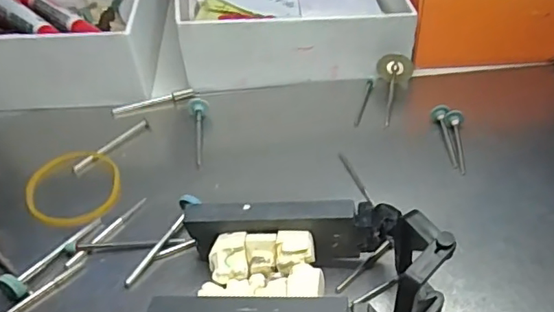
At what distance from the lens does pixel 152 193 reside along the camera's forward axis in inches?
9.98

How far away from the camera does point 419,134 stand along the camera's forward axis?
0.276m

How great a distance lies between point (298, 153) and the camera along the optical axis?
0.272m

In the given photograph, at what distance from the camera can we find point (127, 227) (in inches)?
9.40

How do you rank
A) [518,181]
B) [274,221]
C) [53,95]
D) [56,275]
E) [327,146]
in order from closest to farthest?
1. [274,221]
2. [56,275]
3. [518,181]
4. [327,146]
5. [53,95]

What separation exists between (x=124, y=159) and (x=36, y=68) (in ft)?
0.216

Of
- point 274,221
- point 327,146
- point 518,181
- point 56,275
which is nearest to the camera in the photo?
point 274,221

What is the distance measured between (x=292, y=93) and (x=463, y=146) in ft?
0.343

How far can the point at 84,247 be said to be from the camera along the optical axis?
22.9cm

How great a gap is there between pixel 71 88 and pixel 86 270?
116 mm

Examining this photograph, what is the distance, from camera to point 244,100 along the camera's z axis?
31.2 cm

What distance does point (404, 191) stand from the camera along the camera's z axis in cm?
24.1

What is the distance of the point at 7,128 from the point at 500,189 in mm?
254

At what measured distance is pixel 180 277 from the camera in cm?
21.8

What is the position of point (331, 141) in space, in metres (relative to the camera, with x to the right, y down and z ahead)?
(0.029, -0.007, 0.277)

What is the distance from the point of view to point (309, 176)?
25.7 centimetres

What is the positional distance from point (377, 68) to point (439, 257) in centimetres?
17.5

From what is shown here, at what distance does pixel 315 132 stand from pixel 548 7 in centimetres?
16.7

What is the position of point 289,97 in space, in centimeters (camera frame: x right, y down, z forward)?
(0.9, -3.2, 31.1)

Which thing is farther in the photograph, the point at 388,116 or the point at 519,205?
the point at 388,116

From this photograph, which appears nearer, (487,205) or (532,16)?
(487,205)

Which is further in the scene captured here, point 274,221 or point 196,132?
point 196,132

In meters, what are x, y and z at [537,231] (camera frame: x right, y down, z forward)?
(0.118, 0.034, 0.220)
